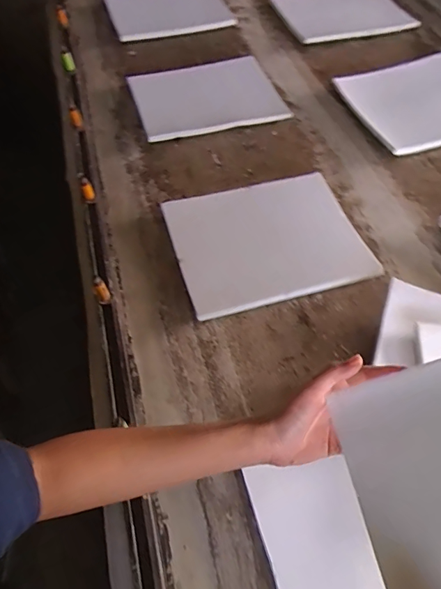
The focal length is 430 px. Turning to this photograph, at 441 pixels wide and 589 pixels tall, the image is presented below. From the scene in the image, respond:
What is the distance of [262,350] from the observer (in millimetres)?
568

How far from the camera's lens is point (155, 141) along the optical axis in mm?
785

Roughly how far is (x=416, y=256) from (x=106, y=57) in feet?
2.588

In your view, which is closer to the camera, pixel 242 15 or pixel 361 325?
pixel 361 325

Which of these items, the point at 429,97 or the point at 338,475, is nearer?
the point at 338,475

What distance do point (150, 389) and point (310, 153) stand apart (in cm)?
49.9

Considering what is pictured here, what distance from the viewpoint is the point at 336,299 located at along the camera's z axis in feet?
1.967

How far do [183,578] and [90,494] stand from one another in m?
0.152

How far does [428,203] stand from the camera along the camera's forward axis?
0.704 meters

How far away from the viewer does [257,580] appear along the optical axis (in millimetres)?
428

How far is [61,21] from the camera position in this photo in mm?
905

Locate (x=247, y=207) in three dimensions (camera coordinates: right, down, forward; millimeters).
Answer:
(43, -137, 681)

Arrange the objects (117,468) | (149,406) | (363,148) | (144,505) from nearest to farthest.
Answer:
(117,468), (144,505), (149,406), (363,148)

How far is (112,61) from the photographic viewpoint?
38.16 inches

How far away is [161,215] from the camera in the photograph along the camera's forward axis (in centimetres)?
70.7

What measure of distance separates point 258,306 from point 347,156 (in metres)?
0.358

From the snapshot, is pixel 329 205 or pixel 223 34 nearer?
pixel 329 205

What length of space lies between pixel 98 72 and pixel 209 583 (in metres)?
0.981

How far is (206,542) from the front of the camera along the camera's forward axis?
44.9 centimetres

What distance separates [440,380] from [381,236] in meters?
0.342

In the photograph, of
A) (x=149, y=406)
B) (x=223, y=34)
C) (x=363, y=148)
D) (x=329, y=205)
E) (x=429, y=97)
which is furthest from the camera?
(x=223, y=34)

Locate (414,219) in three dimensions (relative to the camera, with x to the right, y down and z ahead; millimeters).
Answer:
(304, -118, 679)

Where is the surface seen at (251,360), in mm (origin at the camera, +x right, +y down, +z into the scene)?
(40, 86, 561)
